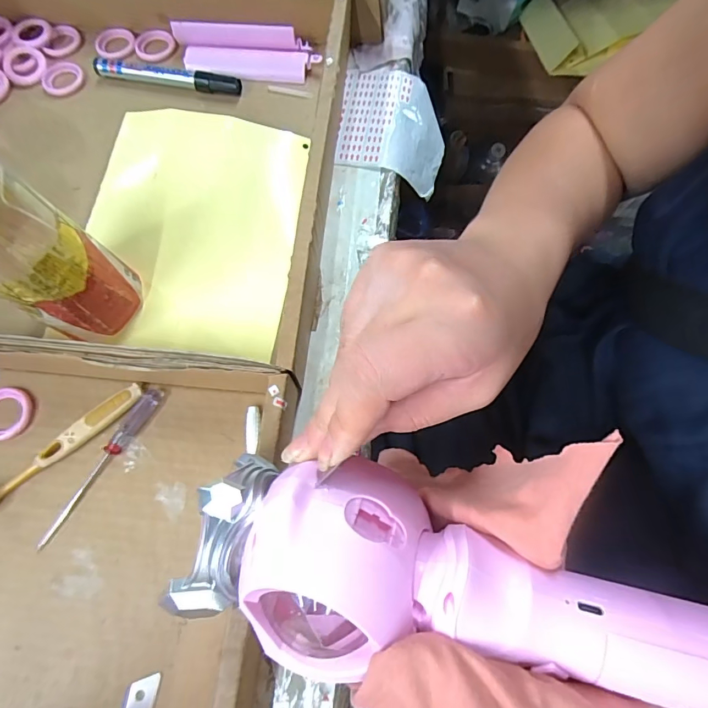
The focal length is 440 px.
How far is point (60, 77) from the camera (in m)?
0.403
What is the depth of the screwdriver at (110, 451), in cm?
30.0
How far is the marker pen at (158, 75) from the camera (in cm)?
39.9
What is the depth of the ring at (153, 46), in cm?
42.1
